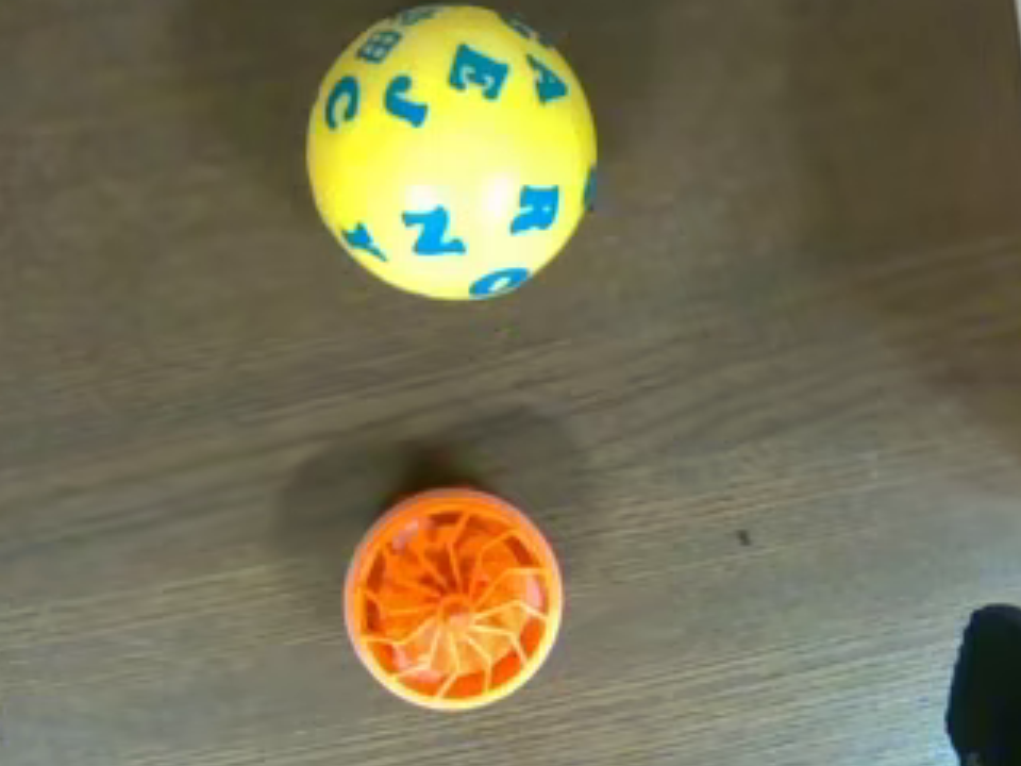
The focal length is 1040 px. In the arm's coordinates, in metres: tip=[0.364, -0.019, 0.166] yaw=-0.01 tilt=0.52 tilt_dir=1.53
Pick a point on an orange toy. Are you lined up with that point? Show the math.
Orange toy: at (451, 592)
Where the gripper would land: (453, 484)
Offset right in the image ~ 0.000 m
Offset up in the image ~ -0.024 m
Image right, in the arm's axes = (cos(yaw), sin(yaw)) = (cos(-0.01), sin(-0.01)) = (1.000, -0.010)
Image up, in the arm's axes = (-sin(yaw), cos(yaw)) = (0.010, 1.000)
Move = offset right * image right + offset up * image up = 0.000 * (1.000, -0.010) + (-0.024) * (0.010, 1.000) = (0.000, -0.024) m
New position = tip + move = (0.364, -0.019) + (0.000, -0.024) = (0.364, -0.043) m
Length of the move = sqrt(0.000**2 + (-0.024)**2) = 0.024 m
Lined up (within 0.02 m)? 0.024 >= 0.02, so no
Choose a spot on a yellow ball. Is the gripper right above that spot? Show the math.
Yellow ball: at (451, 135)
Where the gripper would land: (453, 484)
Offset right in the image ~ -0.002 m
Offset up in the image ~ 0.075 m
Image right, in the arm's axes = (cos(yaw), sin(yaw)) = (cos(-0.01), sin(-0.01)) = (1.000, -0.010)
Image up, in the arm's axes = (-sin(yaw), cos(yaw)) = (0.010, 1.000)
Move = offset right * image right + offset up * image up = -0.002 * (1.000, -0.010) + 0.075 * (0.010, 1.000) = (-0.001, 0.075) m
New position = tip + move = (0.364, -0.019) + (-0.001, 0.075) = (0.363, 0.056) m
Length of the move = sqrt((-0.001)**2 + 0.075**2) = 0.075 m
Lined up (within 0.02 m)? 0.075 >= 0.02, so no
